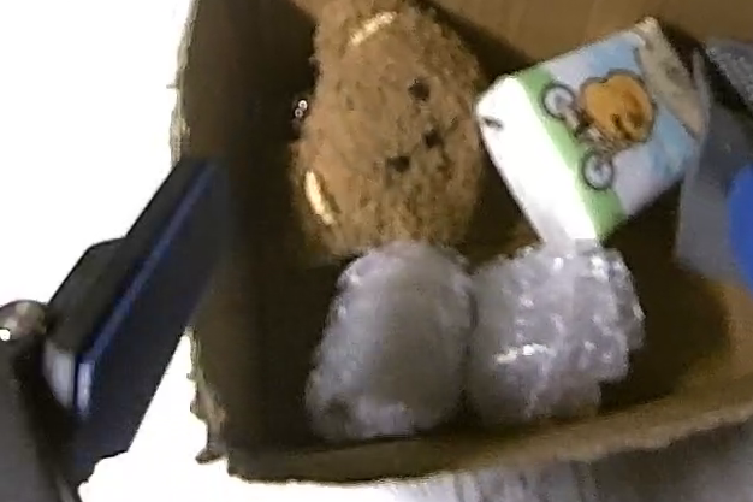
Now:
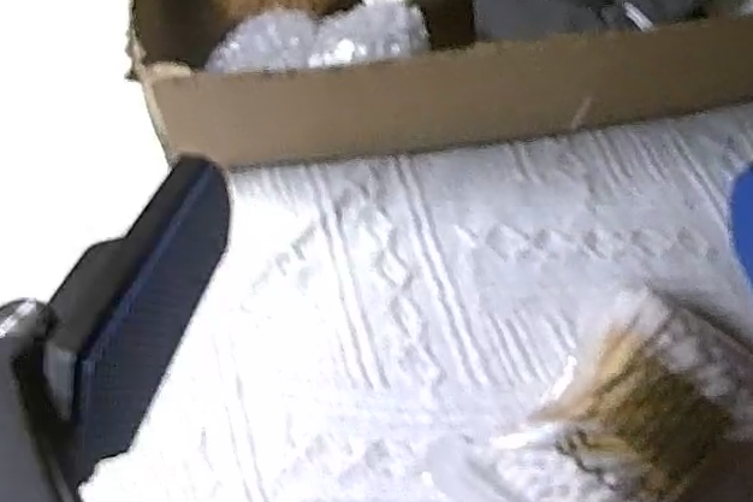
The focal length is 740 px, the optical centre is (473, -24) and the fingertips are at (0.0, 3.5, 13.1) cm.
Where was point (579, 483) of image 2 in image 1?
out of view
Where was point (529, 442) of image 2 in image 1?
out of view
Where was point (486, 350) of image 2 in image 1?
out of view
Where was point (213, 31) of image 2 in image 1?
[309, 272]
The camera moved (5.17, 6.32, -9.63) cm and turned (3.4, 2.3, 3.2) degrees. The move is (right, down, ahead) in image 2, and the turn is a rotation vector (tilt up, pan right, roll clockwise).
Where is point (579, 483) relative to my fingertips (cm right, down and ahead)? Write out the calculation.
Match in image 1: out of view, so can't triangulate
Depth by eye ≈ 16.1 cm
Right of the camera ≈ 2.8 cm
Down from the camera ≈ 13.5 cm
From the fingertips = (right, down, depth) - fingertips = (2.8, 13.5, 16.1) - (0.0, 3.5, 13.1) = (2.8, 10.0, 3.0) cm
Between the fingers? no
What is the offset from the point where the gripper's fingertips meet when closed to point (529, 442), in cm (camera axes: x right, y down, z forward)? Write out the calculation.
Match in image 1: out of view, so can't triangulate
Depth by eye ≈ 17.4 cm
Right of the camera ≈ 1.6 cm
Down from the camera ≈ 12.8 cm
From the fingertips = (right, down, depth) - fingertips = (1.6, 12.8, 17.4) - (0.0, 3.5, 13.1) = (1.6, 9.3, 4.3) cm
Between the fingers? no
